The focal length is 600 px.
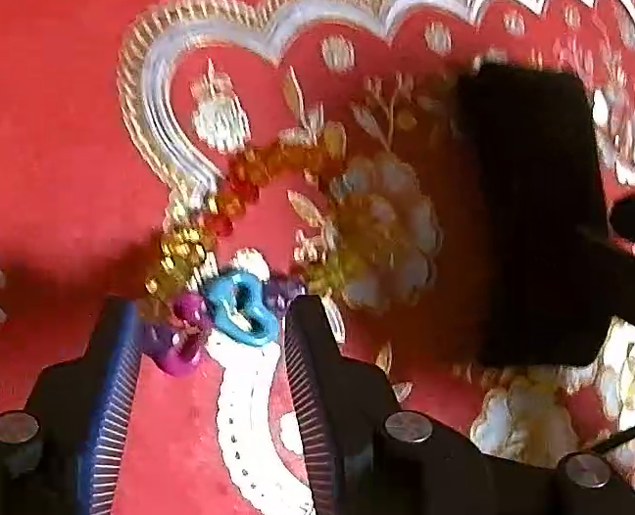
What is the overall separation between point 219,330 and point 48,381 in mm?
77

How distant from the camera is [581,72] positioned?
9.70 inches

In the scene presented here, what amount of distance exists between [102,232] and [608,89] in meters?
0.231

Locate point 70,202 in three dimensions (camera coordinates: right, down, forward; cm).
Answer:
(-6.6, -1.4, 15.1)

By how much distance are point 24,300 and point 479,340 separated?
14.8 cm

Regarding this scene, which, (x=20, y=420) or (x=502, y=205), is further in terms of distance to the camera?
(x=502, y=205)

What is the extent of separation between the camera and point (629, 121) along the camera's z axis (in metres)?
0.260

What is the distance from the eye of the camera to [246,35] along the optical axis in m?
0.176

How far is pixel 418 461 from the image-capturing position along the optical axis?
0.262ft

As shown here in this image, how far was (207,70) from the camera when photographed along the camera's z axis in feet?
0.558

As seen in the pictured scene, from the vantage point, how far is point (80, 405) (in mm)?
86

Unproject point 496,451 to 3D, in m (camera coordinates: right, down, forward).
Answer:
(0.067, 0.072, 0.208)

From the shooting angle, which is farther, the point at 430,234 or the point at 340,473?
the point at 430,234

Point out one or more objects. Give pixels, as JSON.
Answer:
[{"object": "bead necklace", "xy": [239, 309]}]

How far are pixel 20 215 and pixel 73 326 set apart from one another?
33 millimetres

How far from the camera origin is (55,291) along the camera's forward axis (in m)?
0.148

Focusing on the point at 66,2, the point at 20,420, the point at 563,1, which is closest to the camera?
the point at 20,420

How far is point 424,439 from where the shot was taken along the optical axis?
0.276 feet
